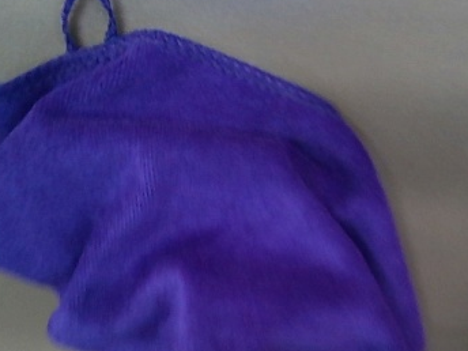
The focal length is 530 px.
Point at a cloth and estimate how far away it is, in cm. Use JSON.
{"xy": [197, 206], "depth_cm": 18.3}
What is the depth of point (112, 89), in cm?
17.6
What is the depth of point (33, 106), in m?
0.176
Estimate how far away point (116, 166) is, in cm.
17.7
